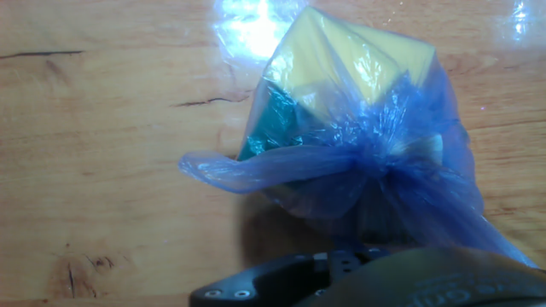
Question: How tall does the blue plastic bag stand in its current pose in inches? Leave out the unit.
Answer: 6.7

